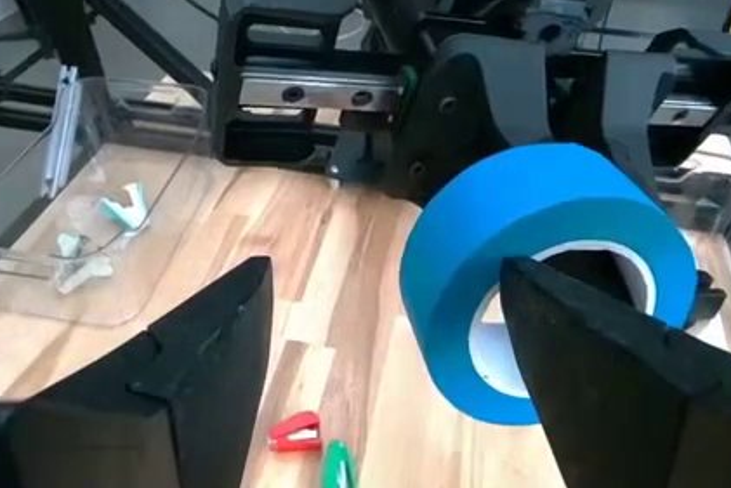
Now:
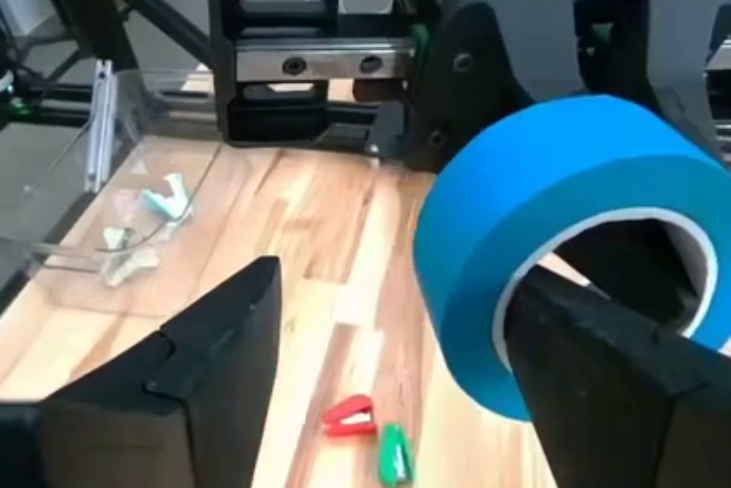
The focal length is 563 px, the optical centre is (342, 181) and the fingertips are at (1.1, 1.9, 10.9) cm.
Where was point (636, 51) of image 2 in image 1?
[593, 105]
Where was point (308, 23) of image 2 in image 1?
[304, 55]
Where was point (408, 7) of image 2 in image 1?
[389, 45]
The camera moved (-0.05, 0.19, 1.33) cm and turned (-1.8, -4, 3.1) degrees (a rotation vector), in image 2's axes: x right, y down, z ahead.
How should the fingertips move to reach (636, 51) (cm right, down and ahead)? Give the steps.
Same point in image 1: (593, 105)
Lens distortion: small
Corrected for the turn = (593, 105) rotated by (1.8, 4, -3.1) degrees = (638, 69)
Disparity in y = 69 - 51 = 18 px
Pixels from centre = 69 - 181 = -112 px
Depth = (focal length * move down - pixels from centre * move ahead) / disparity = (563 * 0.19 - (-112) * 1.33) / 18 = (106.97 - (-148.96)) / 18 = 255.93 / 18 = 14.2 cm
Right of the camera = (x - centre x) * depth / focal length = (636 - 342) * 14.2 / 563 = 7.4 cm
Down from the camera = (y - centre y) * depth / focal length = (51 - 181) * 14.2 / 563 = -3.3 cm
Offset = (right, down, depth) - fingertips = (7.4, -3.3, 14.2) - (1.1, 1.9, 10.9) = (6.3, -5.2, 3.3) cm
Would the fingertips close on that exact spot? no
